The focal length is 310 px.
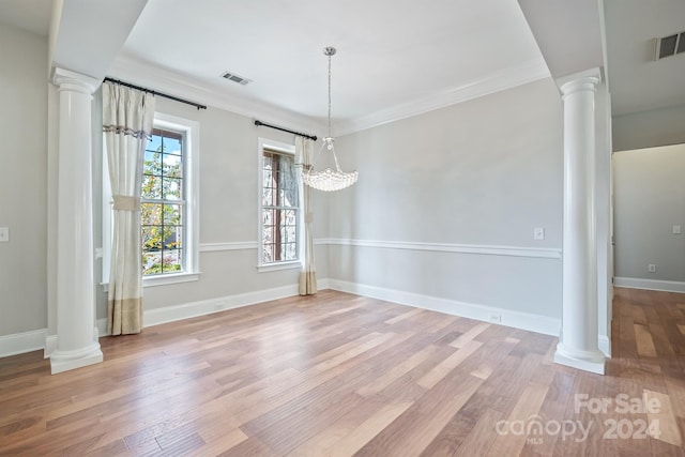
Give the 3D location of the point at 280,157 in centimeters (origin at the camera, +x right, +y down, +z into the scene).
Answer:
(-100, -115, 509)

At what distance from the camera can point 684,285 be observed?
17.6ft

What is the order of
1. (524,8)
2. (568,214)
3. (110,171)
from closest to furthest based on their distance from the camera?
(524,8) → (568,214) → (110,171)

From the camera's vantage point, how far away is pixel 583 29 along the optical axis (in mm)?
2027

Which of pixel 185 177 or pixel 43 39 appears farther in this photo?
pixel 185 177

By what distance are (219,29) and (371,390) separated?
3.28 meters

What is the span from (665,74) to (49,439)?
6.16 m

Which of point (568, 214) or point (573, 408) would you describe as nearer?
point (573, 408)

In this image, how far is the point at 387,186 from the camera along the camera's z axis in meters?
4.82

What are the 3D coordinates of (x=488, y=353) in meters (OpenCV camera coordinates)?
(1.35, 1.16, 2.88)

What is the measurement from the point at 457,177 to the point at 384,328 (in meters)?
2.13

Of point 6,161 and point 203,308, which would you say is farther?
point 203,308

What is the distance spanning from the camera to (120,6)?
190cm

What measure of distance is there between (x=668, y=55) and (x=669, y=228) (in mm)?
3928

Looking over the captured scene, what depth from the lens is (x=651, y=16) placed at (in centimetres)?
252

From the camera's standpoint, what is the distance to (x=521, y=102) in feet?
11.6

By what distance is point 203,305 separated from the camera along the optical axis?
13.3 ft

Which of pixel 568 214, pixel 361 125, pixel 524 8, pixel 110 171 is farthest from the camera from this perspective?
pixel 361 125

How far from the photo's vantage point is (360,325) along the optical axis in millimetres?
3658

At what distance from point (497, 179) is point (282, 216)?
3200 millimetres

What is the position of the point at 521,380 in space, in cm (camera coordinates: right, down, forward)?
(137, 116, 239)

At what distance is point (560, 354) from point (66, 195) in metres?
4.36

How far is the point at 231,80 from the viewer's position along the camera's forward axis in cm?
381
